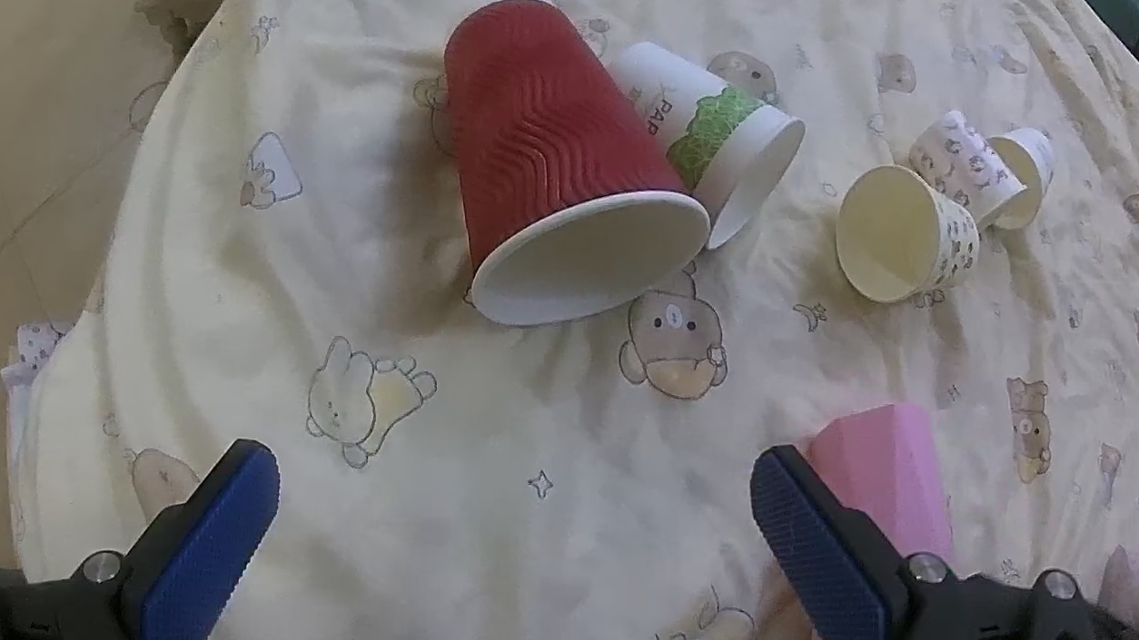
the depth move for the red cup at x=578, y=214 to reach the pale patterned cup at x=951, y=153, relative to the camera, is farther
If the red cup at x=578, y=214 were picked up and set down at the cartoon-print cup at x=906, y=240, it would have traveled across the image to the right.
If the pale patterned cup at x=951, y=153 were picked up and set down at the red cup at x=578, y=214, it would have traveled across the image to the left.
the red cup at x=578, y=214 is the destination; in depth from the camera, the cartoon-print cup at x=906, y=240 goes closer
